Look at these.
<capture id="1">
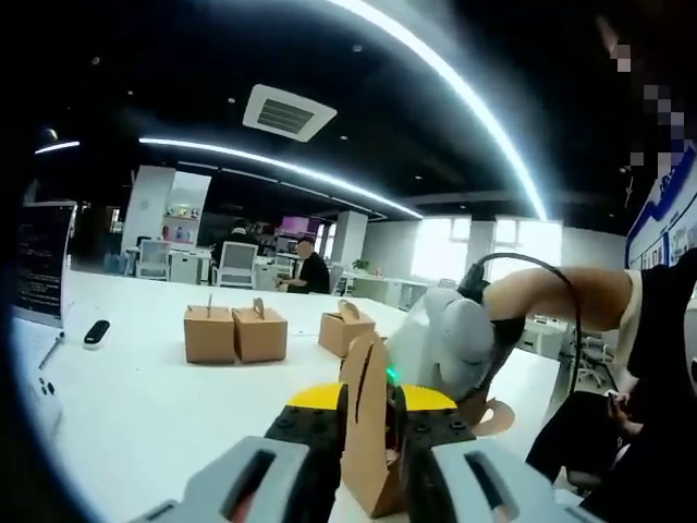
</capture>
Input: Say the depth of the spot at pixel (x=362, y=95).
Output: roughly 1.67 metres
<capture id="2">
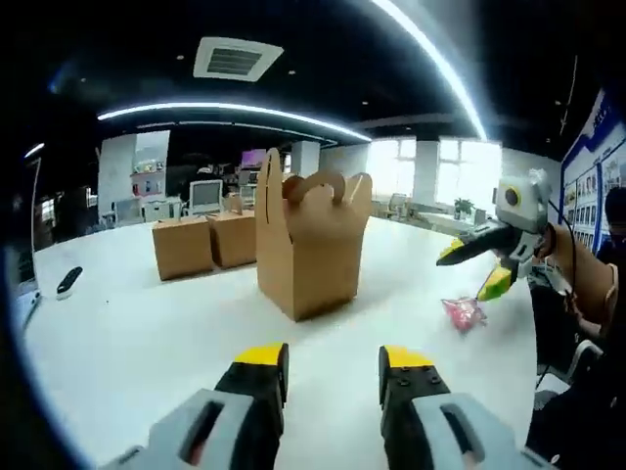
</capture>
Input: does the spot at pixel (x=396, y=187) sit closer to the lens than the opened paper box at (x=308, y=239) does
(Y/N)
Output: N
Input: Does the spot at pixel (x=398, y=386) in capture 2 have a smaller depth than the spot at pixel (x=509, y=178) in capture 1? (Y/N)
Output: Y
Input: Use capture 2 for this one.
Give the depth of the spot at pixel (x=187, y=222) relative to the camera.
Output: roughly 0.27 metres
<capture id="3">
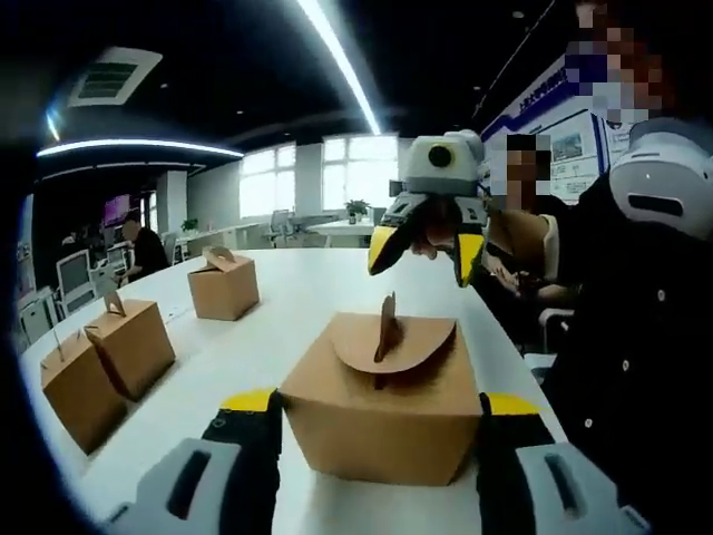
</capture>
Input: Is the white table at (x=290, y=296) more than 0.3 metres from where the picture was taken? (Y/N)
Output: Y
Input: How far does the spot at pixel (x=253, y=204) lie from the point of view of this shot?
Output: roughly 4.69 metres
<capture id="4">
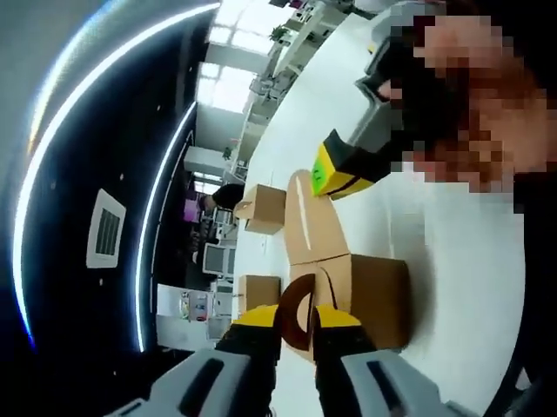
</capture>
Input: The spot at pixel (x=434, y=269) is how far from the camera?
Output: roughly 0.13 metres
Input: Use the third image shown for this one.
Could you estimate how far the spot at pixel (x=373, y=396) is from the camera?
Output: roughly 0.10 metres
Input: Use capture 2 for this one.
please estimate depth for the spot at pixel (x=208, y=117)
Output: roughly 3.24 metres
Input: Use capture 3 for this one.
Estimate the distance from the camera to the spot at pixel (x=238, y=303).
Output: roughly 0.35 metres
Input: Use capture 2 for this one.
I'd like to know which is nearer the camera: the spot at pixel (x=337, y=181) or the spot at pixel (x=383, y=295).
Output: the spot at pixel (x=337, y=181)
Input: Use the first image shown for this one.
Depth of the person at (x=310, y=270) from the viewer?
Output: roughly 2.58 metres
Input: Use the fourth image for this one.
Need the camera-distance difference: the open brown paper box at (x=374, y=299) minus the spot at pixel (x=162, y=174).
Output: roughly -3.55 metres
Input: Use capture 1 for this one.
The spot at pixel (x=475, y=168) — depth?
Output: roughly 2.77 metres
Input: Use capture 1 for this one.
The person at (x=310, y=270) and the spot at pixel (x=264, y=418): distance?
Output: roughly 2.41 metres
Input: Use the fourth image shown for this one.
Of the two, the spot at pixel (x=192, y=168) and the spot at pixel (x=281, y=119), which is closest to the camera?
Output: the spot at pixel (x=281, y=119)
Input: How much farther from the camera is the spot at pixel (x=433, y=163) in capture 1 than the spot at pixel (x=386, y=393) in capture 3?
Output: 2.85 metres
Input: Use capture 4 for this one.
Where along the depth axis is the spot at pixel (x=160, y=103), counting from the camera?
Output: roughly 2.24 metres
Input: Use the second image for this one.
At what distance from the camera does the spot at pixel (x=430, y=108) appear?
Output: roughly 2.71 metres
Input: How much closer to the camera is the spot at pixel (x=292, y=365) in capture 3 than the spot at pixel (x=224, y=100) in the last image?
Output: 3.89 metres
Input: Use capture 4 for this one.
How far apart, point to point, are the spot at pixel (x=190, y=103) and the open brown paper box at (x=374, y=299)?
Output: roughly 5.87 metres
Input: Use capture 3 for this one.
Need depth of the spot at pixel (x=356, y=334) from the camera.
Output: roughly 0.14 metres
